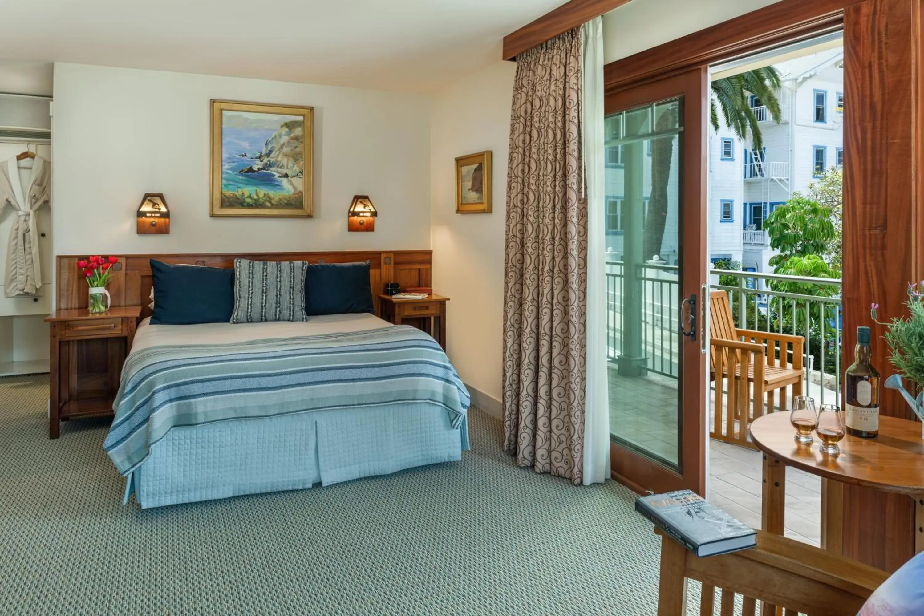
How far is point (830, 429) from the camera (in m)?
1.810
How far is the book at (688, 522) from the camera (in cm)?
147.2
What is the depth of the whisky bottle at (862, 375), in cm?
191.2
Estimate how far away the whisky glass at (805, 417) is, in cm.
190.0
